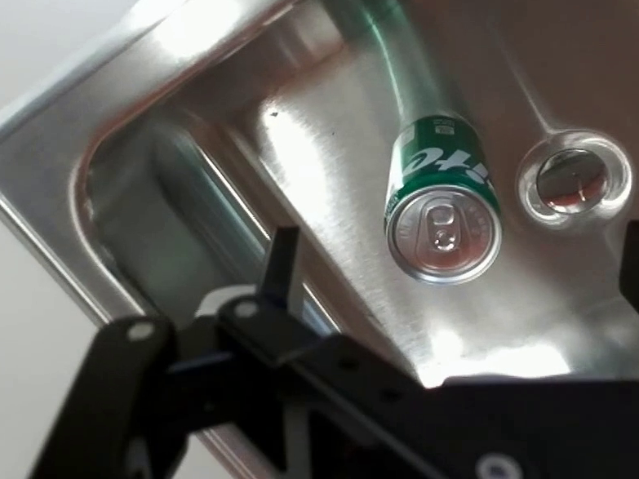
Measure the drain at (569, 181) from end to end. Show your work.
Physical size ~ 4.3 cm
Endpoints: (536, 181), (608, 181)
Apparent size = 608 - 536 = 72 px
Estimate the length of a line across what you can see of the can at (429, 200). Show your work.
Physical size ~ 5.0 cm
Endpoints: (386, 207), (494, 192)
Apparent size = sqrt((494 - 386)**2 + (207 - 192)**2) = 109 px
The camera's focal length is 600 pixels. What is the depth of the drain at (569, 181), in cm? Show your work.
Distance = focal length * physical size / apparent size = 600 * 4.3 / 72 = 35.8 cm
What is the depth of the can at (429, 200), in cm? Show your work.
Distance = focal length * physical size / apparent size = 600 * 5.0 / 109 = 27.5 cm
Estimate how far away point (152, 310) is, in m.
0.307
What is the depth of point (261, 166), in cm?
37.2
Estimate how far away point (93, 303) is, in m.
0.304
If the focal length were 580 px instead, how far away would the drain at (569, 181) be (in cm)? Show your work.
Distance = focal length * physical size / apparent size = 580 * 4.3 / 72 = 34.6 cm
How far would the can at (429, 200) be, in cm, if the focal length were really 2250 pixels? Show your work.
Distance = focal length * physical size / apparent size = 2250 * 5.0 / 109 = 103.2 cm
